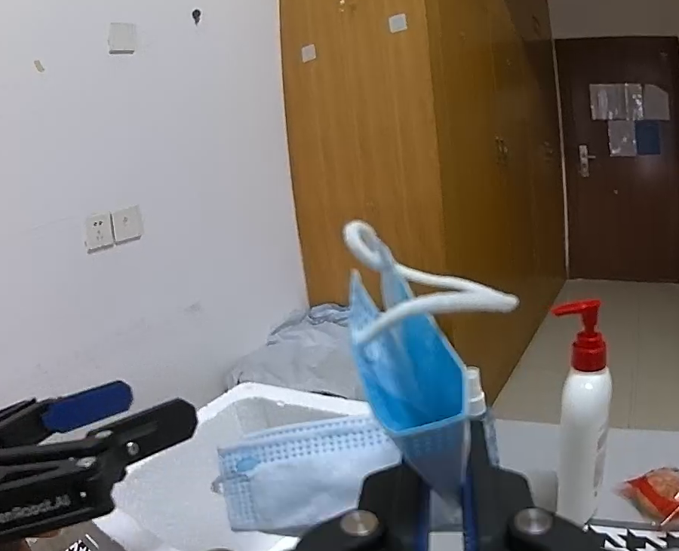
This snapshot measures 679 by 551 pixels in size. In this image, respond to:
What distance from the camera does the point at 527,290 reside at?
2.401 metres

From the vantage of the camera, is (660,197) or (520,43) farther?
(660,197)

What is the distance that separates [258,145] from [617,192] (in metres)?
2.951

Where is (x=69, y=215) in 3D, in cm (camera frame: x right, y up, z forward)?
(-70.3, 16.2, 103.8)

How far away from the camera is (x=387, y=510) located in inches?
3.37

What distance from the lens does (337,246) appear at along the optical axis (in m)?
1.680

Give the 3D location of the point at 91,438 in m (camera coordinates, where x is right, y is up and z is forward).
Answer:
(-0.105, -0.061, 0.161)

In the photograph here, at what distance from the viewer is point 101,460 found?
146mm

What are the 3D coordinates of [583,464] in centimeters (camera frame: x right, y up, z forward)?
(18.5, -14.8, 30.0)

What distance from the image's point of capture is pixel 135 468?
0.253m

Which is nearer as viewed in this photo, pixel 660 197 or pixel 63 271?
pixel 63 271

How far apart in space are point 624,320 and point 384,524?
9.891ft

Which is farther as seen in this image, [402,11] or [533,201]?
[533,201]

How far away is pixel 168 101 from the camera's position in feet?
4.122

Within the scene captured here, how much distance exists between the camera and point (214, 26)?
1349 mm

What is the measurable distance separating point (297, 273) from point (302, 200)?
27.6cm

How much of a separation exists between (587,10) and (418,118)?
285.7 centimetres

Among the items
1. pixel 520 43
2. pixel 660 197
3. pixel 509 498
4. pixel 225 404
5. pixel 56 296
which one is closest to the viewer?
pixel 509 498

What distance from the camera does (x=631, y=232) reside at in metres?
3.172

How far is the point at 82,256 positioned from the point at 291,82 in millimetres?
977

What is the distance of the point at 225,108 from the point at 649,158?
3.178 m

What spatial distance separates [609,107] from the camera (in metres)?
3.043

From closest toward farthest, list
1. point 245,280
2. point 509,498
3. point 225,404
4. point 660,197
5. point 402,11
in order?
point 509,498
point 225,404
point 402,11
point 245,280
point 660,197
